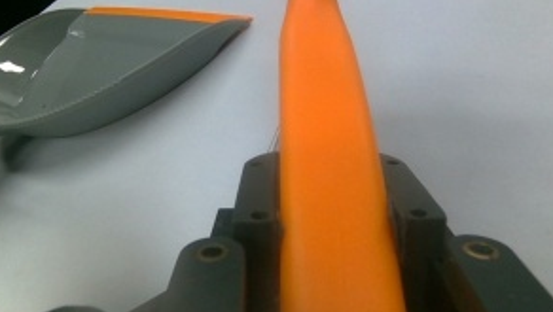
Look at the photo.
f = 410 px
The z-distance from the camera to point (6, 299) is 7.2 in.
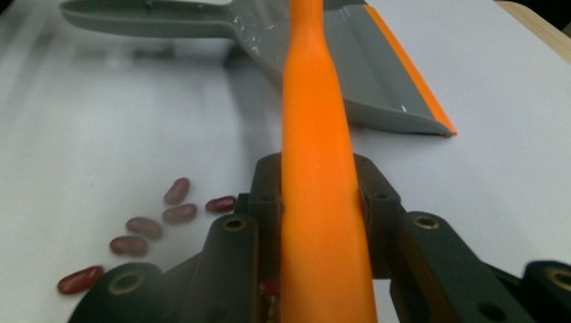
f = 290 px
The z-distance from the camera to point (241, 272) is 2.1 in.
